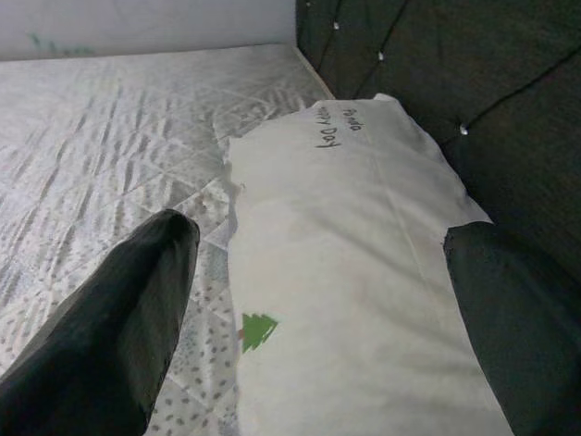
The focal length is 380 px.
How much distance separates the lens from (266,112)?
0.94m

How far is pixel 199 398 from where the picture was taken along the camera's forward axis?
42.0 cm

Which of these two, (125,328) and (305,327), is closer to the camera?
(125,328)

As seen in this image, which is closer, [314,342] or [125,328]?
[125,328]

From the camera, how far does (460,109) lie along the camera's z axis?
1.684ft

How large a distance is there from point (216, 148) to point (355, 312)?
1.931 ft

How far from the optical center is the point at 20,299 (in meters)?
0.52

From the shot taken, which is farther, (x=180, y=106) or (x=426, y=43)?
(x=180, y=106)

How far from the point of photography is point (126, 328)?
0.06 meters

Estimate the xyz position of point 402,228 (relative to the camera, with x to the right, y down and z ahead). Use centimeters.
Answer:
(11.1, 1.0, 37.4)

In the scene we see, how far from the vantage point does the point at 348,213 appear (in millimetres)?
393

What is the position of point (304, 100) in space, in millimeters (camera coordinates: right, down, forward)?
(37, -308, 989)

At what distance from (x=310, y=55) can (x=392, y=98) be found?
59.4 centimetres

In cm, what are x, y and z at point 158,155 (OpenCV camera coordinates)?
(-27.6, -13.0, 78.9)

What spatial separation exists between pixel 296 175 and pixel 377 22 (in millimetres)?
441

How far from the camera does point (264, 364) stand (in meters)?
0.34

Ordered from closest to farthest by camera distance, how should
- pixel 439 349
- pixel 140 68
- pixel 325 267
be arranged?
pixel 439 349
pixel 325 267
pixel 140 68

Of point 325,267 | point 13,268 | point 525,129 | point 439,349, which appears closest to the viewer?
point 439,349

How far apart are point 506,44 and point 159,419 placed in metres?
0.56

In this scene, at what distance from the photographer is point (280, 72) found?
44.37 inches

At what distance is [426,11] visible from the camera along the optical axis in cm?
55.7

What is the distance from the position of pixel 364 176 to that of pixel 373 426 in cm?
26.0

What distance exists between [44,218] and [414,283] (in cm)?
61.0
